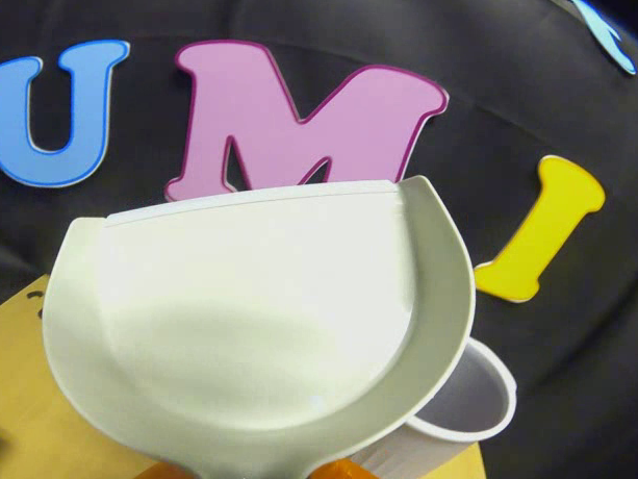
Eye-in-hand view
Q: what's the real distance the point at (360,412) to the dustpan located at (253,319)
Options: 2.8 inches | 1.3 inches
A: 2.8 inches
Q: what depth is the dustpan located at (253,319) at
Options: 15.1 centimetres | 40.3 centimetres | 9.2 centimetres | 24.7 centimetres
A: 15.1 centimetres
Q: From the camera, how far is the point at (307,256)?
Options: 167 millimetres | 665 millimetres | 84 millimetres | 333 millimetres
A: 167 millimetres
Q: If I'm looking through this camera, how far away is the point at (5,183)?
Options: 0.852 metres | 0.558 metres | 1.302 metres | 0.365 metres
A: 0.365 metres
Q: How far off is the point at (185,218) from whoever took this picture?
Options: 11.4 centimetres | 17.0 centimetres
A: 17.0 centimetres
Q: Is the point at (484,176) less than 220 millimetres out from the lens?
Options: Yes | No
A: No
